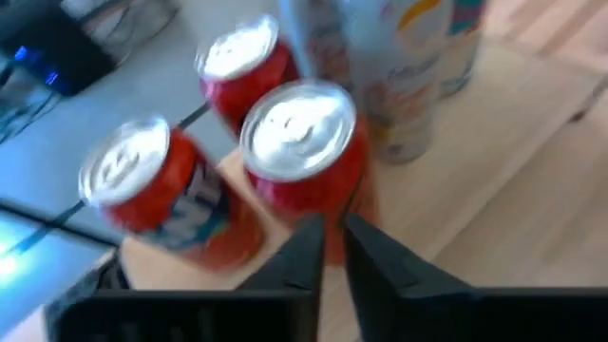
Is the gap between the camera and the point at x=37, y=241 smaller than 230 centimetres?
Yes.
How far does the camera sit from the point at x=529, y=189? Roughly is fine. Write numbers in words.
Twenty-six centimetres.
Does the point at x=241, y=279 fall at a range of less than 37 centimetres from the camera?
Yes.
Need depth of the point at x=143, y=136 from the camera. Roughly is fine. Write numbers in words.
Seventeen centimetres.
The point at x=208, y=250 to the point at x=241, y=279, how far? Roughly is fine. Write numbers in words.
Five centimetres.
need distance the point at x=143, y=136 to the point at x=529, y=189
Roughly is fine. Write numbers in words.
Thirty centimetres.
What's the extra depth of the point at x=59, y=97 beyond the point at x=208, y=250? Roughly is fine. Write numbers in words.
Two hundred fourteen centimetres.
